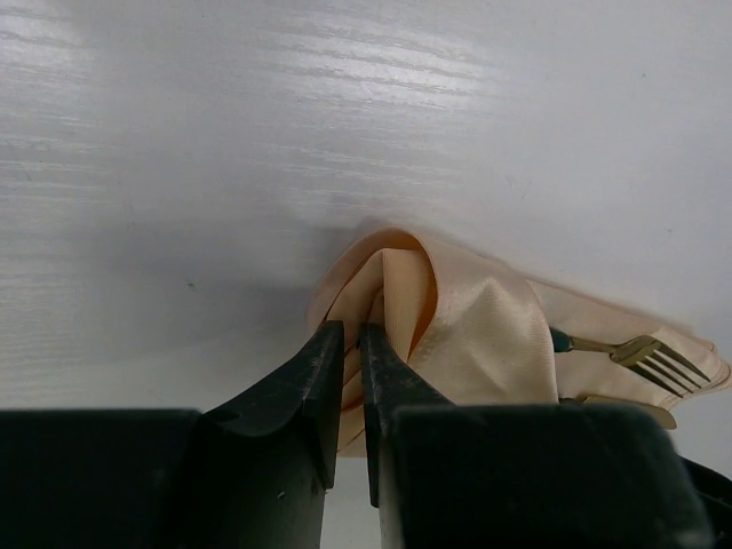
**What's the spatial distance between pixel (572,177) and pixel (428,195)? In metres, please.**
Around 0.067 metres, point to point.

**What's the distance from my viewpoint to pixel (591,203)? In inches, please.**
Roughly 7.5 inches.

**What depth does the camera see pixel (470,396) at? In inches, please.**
Approximately 7.6 inches.

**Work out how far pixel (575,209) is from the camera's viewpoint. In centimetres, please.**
18.9 centimetres from the camera.

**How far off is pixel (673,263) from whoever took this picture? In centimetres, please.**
Estimated at 23.3 centimetres.

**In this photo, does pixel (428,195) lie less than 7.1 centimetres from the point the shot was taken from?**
no

